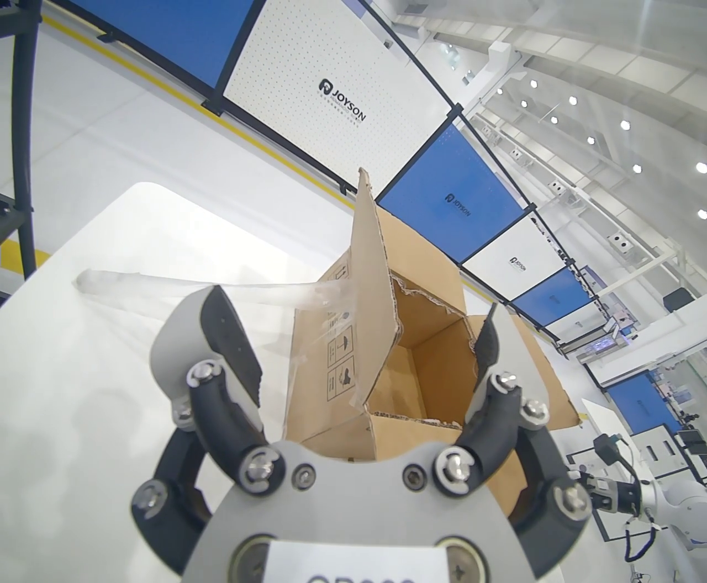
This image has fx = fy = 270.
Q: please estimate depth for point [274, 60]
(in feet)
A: About 5.6 feet from the camera.
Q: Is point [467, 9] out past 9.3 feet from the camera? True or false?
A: true
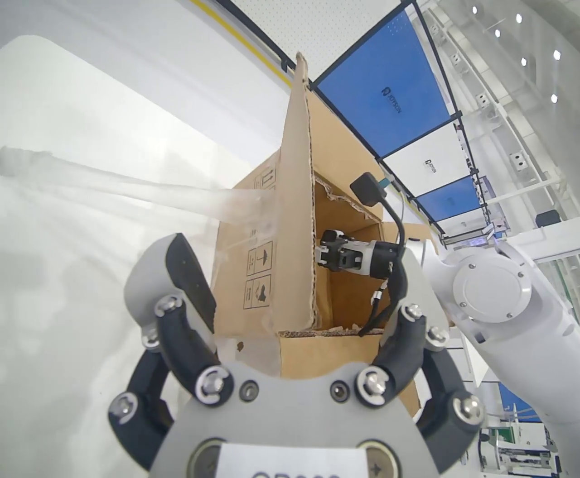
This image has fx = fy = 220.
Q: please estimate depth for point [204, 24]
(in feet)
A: About 4.6 feet from the camera.
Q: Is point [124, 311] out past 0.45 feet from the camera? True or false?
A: true
